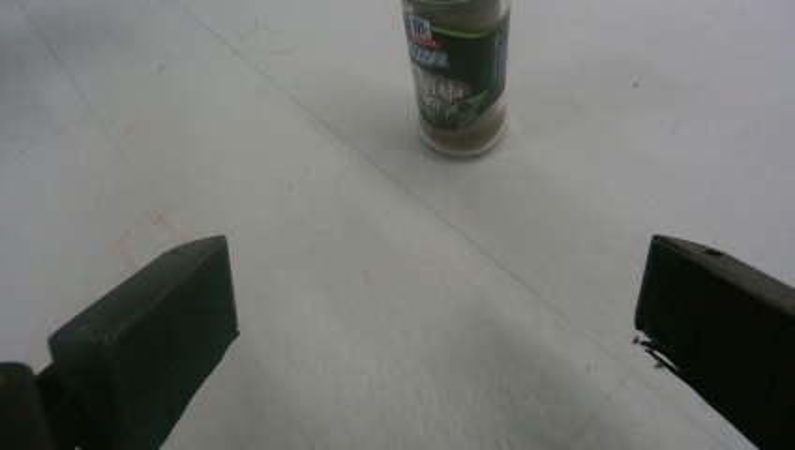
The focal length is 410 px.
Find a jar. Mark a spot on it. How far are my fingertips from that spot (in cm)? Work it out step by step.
Where the fingertips would meet: at (429, 248), depth ~ 11.2 cm
Jar: at (456, 79), depth ~ 15.0 cm
Ahead = object depth - fingertip depth = 15.0 - 11.2 = 3.8 cm
Right of the fingertips ~ 1.3 cm
Down from the fingertips ~ -6.0 cm
Total distance = sqrt(ahead**2 + right**2 + down**2) = sqrt(3.8**2 + 1.3**2 + (-6.0)**2) = 7.2 cm
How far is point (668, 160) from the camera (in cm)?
17.0
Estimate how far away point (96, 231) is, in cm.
20.0
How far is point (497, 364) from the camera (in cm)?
13.9
